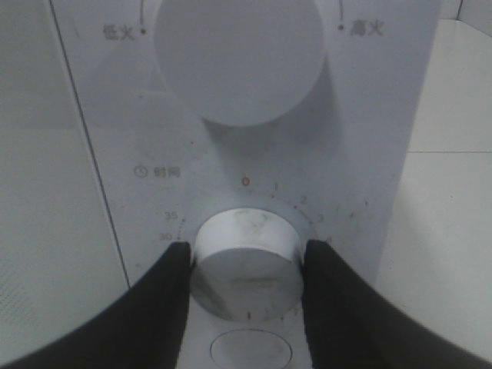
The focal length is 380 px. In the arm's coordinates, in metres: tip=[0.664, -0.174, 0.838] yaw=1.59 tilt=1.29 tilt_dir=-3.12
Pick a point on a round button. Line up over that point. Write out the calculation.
Round button: pixel (250, 353)
Going straight down, the gripper lands at: (246, 269)
Offset right in the image ≈ 0.002 m
Offset up in the image ≈ 0.009 m (as if seen from straight overhead; perspective puts the point's pixel below the landing spot)
Image right, in the arm's axes = (cos(yaw), sin(yaw)) = (cos(1.59), sin(1.59)) = (-0.019, 1.000)
Image up, in the arm's axes = (-sin(yaw), cos(yaw)) = (-1.000, -0.019)
Move = offset right · image right + offset up · image up = 0.002 · (-0.019, 1.000) + 0.009 · (-1.000, -0.019) = (-0.009, 0.002) m
New position = tip + move = (0.664, -0.174) + (-0.009, 0.002) = (0.655, -0.172) m
Distance to move = √((-0.009)² + 0.002²) = 0.009 m
Lined up to begin with (within 0.02 m)? 0.009 < 0.02, so yes
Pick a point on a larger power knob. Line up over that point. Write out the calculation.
Larger power knob: pixel (240, 58)
Going straight down, the gripper lands at: (246, 269)
Offset right in the image ≈ -0.002 m
Offset up in the image ≈ 0.005 m
Image right, in the arm's axes = (cos(yaw), sin(yaw)) = (cos(1.59), sin(1.59)) = (-0.019, 1.000)
Image up, in the arm's axes = (-sin(yaw), cos(yaw)) = (-1.000, -0.019)
Move = offset right · image right + offset up · image up = -0.002 · (-0.019, 1.000) + 0.005 · (-1.000, -0.019) = (-0.005, -0.002) m
New position = tip + move = (0.664, -0.174) + (-0.005, -0.002) = (0.659, -0.176) m
Distance to move = √((-0.005)² + (-0.002)²) = 0.005 m
Lined up to begin with (within 0.02 m)? 0.005 < 0.02, so yes
